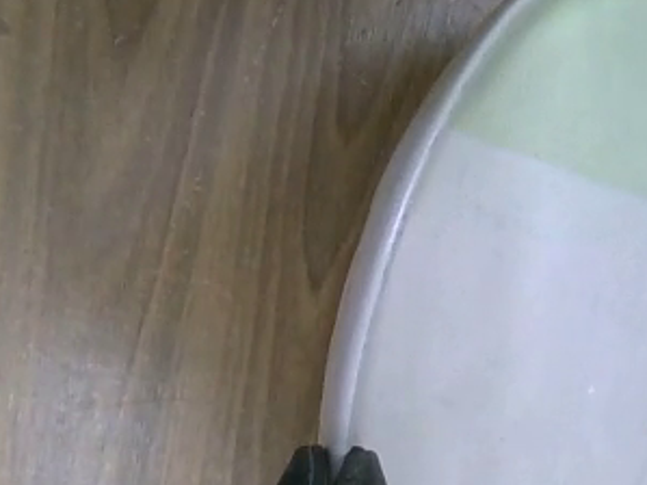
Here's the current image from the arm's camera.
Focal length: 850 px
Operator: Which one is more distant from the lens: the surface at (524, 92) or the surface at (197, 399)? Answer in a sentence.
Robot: The surface at (197, 399) lies farther out.
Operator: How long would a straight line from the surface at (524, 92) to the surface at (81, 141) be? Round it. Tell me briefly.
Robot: Around 5 inches.
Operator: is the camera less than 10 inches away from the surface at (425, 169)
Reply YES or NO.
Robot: YES
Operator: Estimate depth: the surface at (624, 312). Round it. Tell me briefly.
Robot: Maybe 8 inches.
